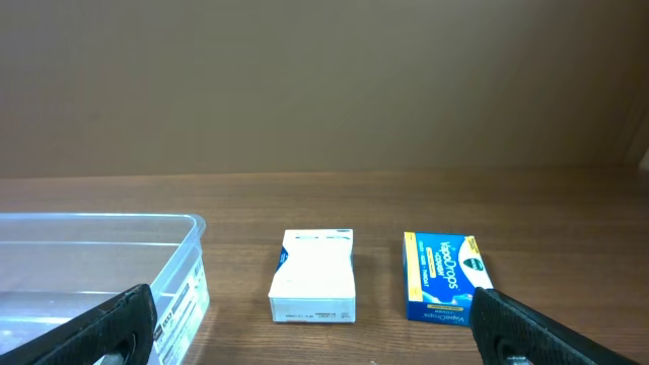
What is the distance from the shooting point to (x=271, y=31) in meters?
0.526

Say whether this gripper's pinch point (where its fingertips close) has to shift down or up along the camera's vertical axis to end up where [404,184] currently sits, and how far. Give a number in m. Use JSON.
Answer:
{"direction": "up", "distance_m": 0.030}

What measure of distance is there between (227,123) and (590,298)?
564 millimetres

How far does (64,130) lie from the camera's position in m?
0.610

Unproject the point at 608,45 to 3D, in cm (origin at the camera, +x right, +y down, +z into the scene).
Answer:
(46.3, -22.0, 52.6)

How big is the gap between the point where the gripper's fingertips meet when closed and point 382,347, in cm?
23.1

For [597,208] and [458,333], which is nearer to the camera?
[458,333]

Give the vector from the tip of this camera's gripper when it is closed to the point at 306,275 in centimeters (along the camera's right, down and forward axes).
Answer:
(-1.4, 5.6, 22.5)

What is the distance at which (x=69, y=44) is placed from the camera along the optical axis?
540 millimetres

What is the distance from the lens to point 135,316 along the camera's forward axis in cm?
8.4

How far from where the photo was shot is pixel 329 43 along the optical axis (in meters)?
0.532

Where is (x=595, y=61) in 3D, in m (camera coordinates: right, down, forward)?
(0.452, -0.198, 0.537)

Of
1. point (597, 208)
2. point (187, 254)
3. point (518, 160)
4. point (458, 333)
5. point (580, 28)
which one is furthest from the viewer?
point (518, 160)

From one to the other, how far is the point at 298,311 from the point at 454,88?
45.4 centimetres

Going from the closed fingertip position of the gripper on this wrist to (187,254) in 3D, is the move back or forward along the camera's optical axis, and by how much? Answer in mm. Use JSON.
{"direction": "forward", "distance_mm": 175}

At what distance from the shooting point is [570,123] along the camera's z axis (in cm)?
58.5

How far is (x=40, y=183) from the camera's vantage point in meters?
0.634

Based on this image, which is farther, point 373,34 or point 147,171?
point 147,171

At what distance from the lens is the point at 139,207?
0.533 meters

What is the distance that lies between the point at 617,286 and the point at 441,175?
298 millimetres

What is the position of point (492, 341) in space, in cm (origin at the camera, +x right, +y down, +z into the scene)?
(4.4, 4.2, 8.5)

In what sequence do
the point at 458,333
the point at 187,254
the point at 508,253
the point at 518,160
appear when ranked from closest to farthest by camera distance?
the point at 187,254 → the point at 458,333 → the point at 508,253 → the point at 518,160

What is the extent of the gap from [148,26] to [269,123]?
244mm

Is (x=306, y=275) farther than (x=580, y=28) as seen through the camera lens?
No

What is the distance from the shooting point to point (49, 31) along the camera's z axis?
1.743 feet

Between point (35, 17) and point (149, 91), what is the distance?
194mm

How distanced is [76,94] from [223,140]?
266 millimetres
